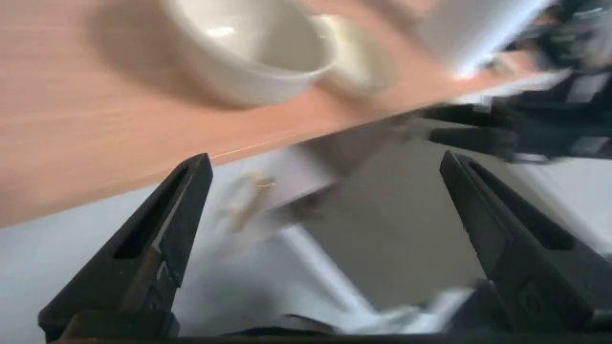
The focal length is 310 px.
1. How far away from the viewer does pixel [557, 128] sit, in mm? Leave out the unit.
330
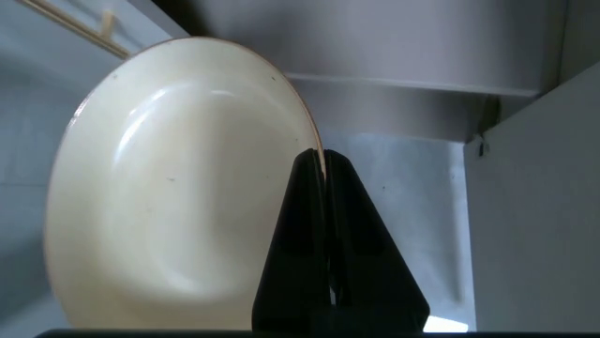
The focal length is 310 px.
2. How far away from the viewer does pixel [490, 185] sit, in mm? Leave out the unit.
493
